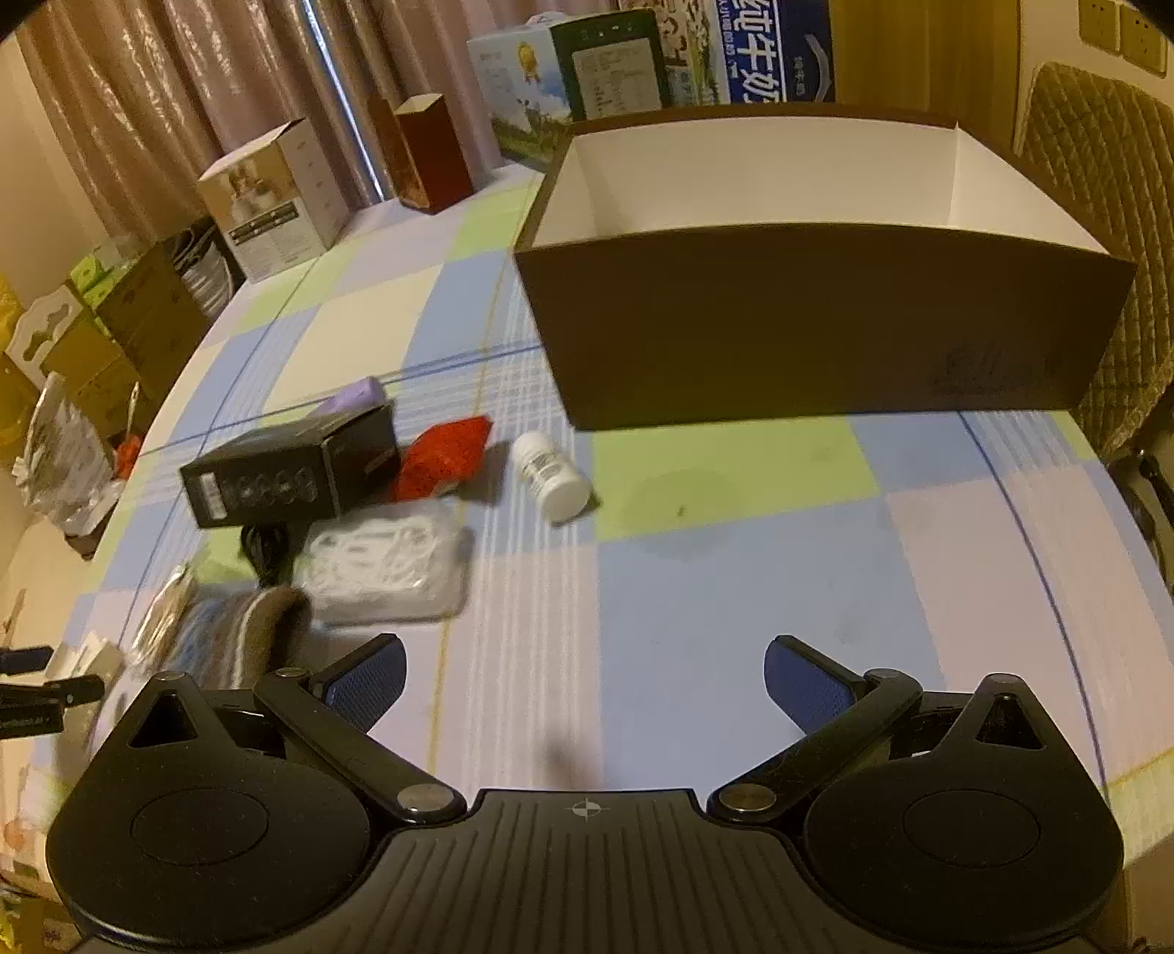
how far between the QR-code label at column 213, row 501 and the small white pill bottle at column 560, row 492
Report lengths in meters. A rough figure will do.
0.22 m
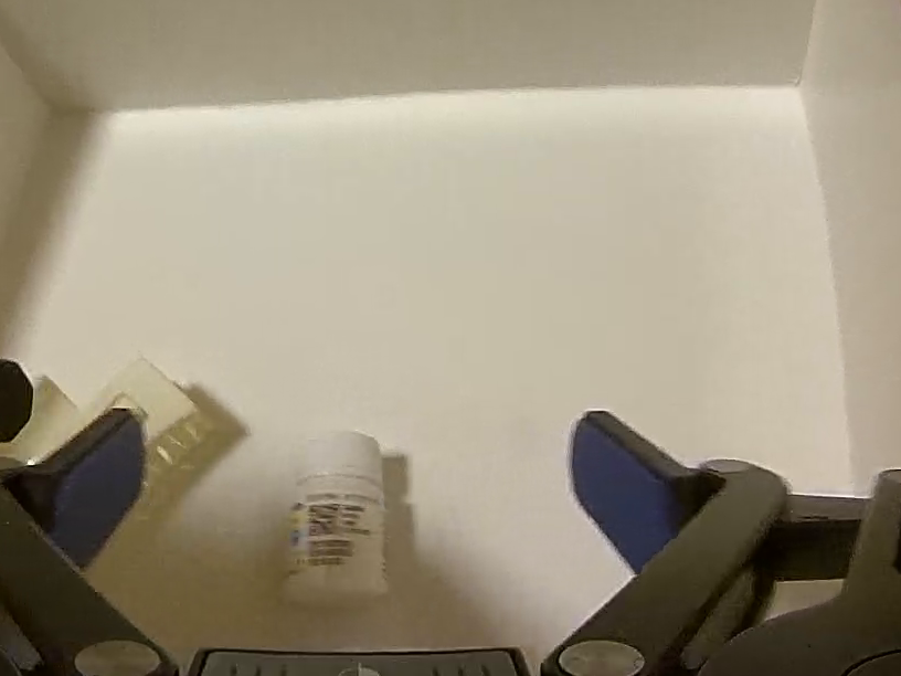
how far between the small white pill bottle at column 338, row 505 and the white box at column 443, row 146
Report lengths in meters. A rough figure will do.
0.15 m
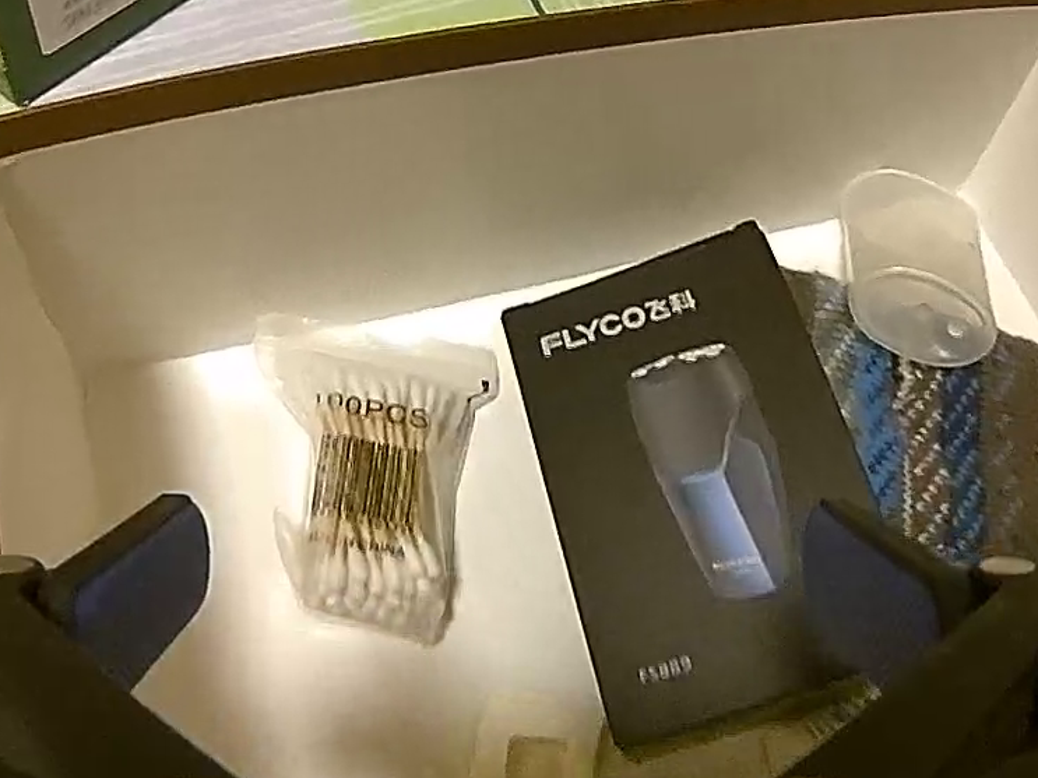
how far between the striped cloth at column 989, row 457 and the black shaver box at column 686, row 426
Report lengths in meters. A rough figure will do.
0.12 m
